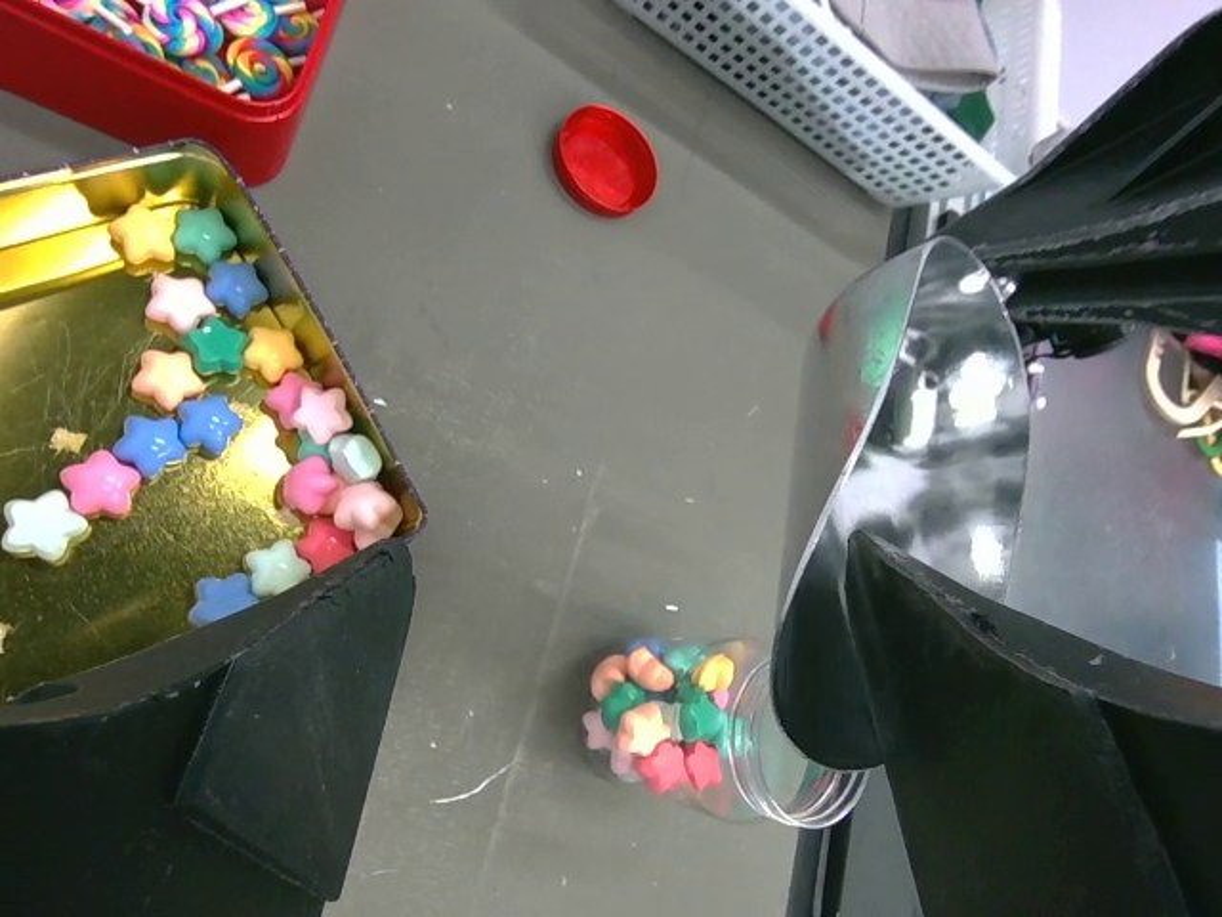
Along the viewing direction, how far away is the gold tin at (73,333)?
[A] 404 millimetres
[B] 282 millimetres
B
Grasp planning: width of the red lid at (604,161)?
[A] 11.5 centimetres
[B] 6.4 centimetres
B
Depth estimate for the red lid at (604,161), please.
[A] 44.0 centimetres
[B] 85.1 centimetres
A
